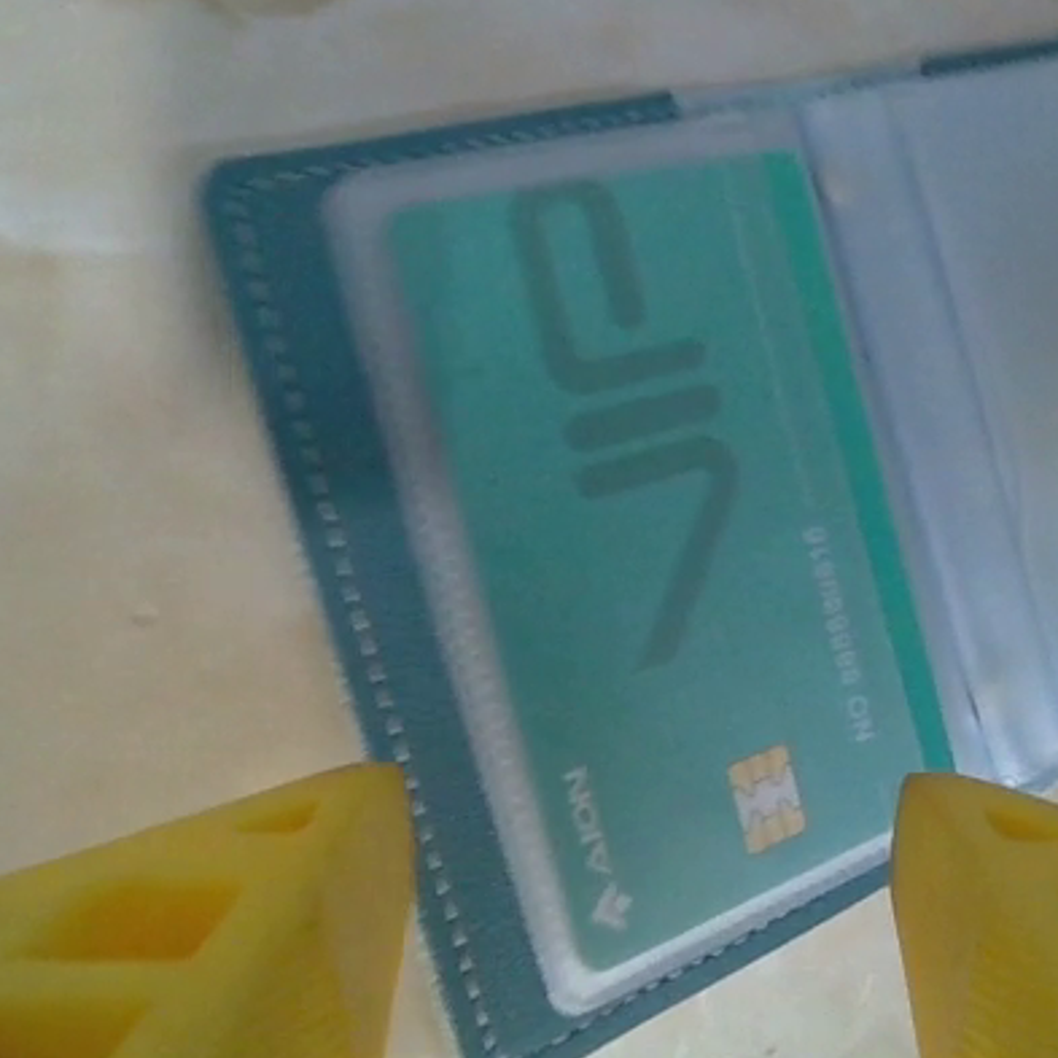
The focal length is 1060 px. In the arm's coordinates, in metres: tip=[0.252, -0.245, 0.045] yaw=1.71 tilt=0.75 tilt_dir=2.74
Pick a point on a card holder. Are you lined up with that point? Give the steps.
Card holder: pixel (273, 362)
Going straight down, the gripper lands at: (551, 781)
Gap right in the image ~ -0.031 m
Gap up in the image ~ 0.044 m
Image right, in the arm's axes = (cos(yaw), sin(yaw)) = (cos(1.71), sin(1.71)) = (-0.139, 0.990)
Image up, in the arm's axes = (-sin(yaw), cos(yaw)) = (-0.990, -0.139)
Move = gap right * image right + gap up * image up = -0.031 * (-0.139, 0.990) + 0.044 * (-0.990, -0.139) = (-0.039, -0.037) m
New position = tip + move = (0.252, -0.245) + (-0.039, -0.037) = (0.213, -0.282) m
Distance to move = sqrt((-0.039)**2 + (-0.037)**2) = 0.054 m
Lined up (within 0.02 m)? 0.054 >= 0.02, so no
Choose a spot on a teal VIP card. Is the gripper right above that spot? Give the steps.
Teal VIP card: pixel (612, 512)
Going straight down, the gripper lands at: (551, 781)
Gap right in the image ~ 0.006 m
Gap up in the image ~ 0.030 m
Image right, in the arm's axes = (cos(yaw), sin(yaw)) = (cos(1.71), sin(1.71)) = (-0.139, 0.990)
Image up, in the arm's axes = (-sin(yaw), cos(yaw)) = (-0.990, -0.139)
Move = gap right * image right + gap up * image up = 0.006 * (-0.139, 0.990) + 0.030 * (-0.990, -0.139) = (-0.031, 0.002) m
New position = tip + move = (0.252, -0.245) + (-0.031, 0.002) = (0.221, -0.243) m
Distance to move = sqrt((-0.031)**2 + 0.002**2) = 0.031 m
Lined up (within 0.02 m)? 0.031 >= 0.02, so no
